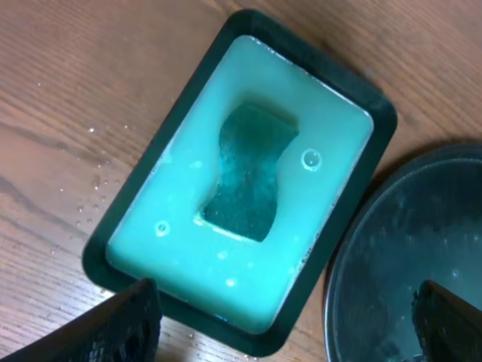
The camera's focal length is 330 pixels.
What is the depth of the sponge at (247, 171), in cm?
32.2
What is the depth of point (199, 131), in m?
0.310
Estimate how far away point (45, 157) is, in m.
0.285
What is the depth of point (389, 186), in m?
0.350
